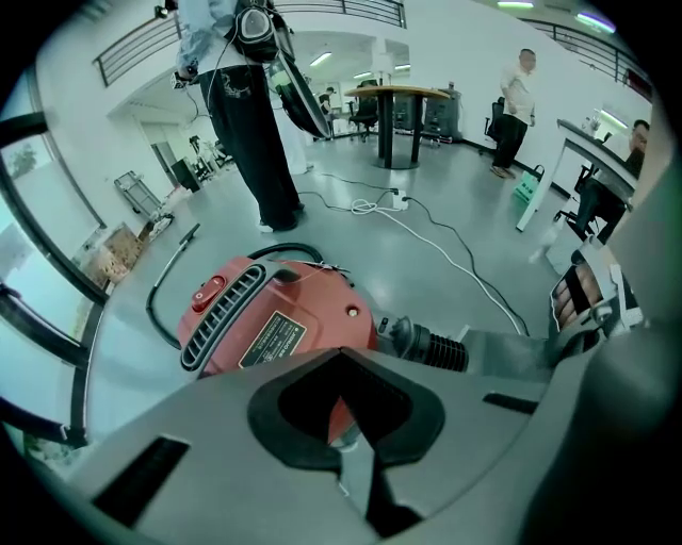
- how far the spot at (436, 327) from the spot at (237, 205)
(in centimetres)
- 180.1 centimetres
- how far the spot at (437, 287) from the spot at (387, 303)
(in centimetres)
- 23.1 centimetres
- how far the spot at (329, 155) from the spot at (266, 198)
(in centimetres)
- 175.0 centimetres
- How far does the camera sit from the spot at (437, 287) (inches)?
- 24.1 inches
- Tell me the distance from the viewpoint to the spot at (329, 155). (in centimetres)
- 201.8 centimetres
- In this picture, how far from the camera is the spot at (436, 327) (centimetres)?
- 51.6 centimetres
